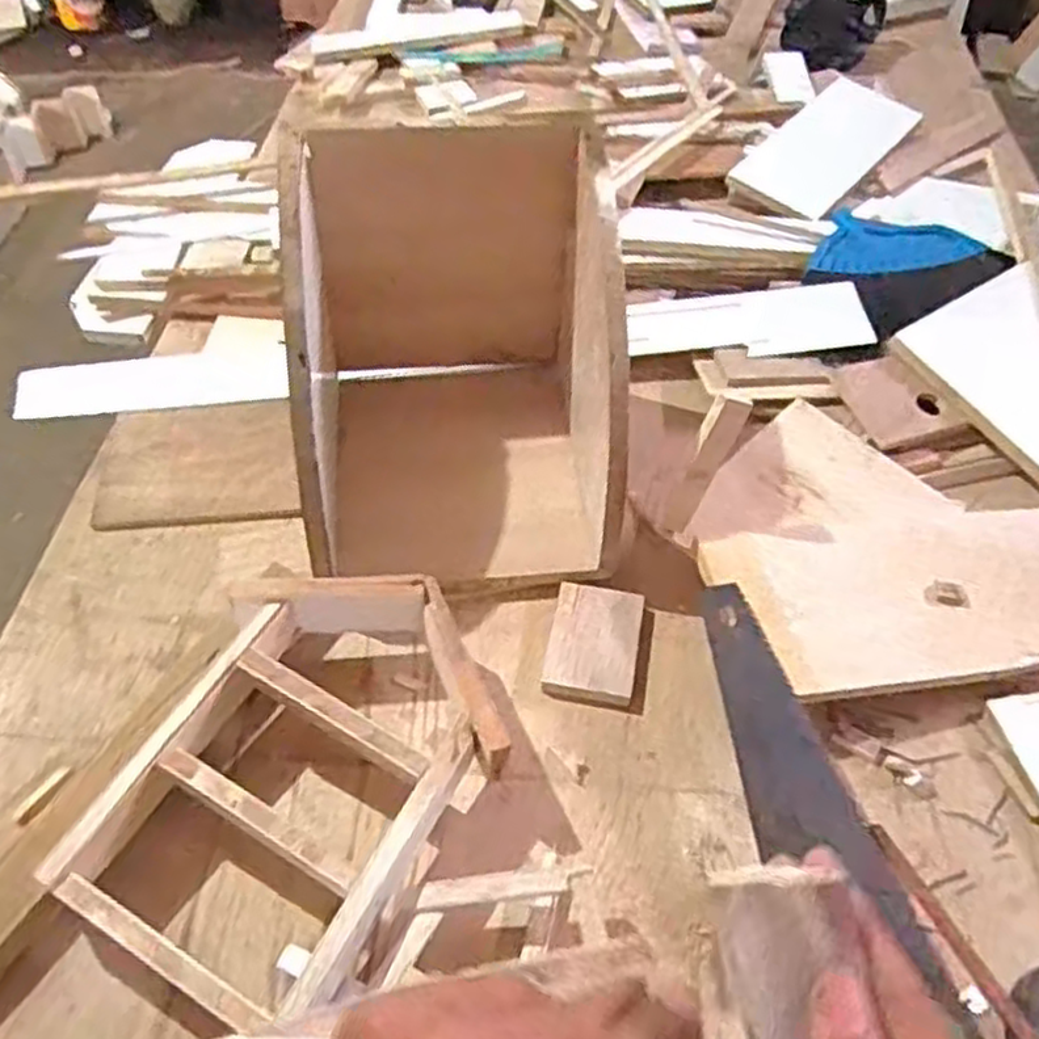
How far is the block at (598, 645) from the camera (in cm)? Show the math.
Edge pixels: (604, 587), (583, 702)
Real span ≈ 10.8 cm
Span in the image = √((604 - 583)² + (702 - 587)²) = 117 px
Focal length ≈ 910 px
Depth = focal length × real span / span in the image = 910 × 10.8 / 117 = 84.0 cm
